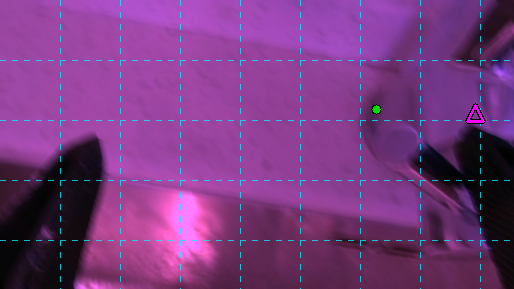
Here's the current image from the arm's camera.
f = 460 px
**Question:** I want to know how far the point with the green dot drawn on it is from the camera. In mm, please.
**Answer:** approx. 258 millimeters

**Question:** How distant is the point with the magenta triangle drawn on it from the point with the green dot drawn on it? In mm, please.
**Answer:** approx. 77 millimeters

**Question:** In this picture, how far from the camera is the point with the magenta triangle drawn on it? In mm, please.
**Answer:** approx. 184 millimeters

